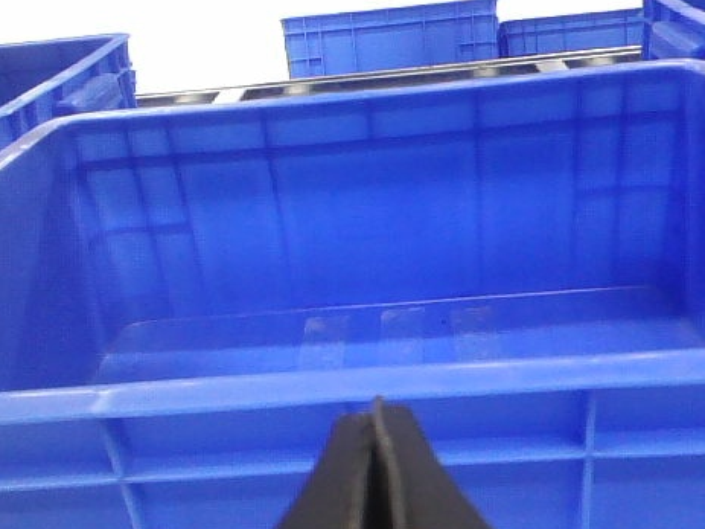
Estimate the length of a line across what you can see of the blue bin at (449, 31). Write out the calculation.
Real size ≈ 40.3 cm
Edge pixels: (286, 48), (497, 28)
Size in the image = √((497 - 286)² + (48 - 28)²) = 212 px
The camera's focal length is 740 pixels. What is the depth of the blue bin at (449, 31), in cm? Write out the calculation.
Distance from the camera = focal length · real size / size in the image = 740 · 40.3 / 212 = 140.7 cm
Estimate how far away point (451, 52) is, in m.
1.431
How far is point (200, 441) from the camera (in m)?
0.222
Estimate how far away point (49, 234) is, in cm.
46.3
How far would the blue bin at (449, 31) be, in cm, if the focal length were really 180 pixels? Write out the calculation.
Distance from the camera = focal length · real size / size in the image = 180 · 40.3 / 212 = 34.2 cm
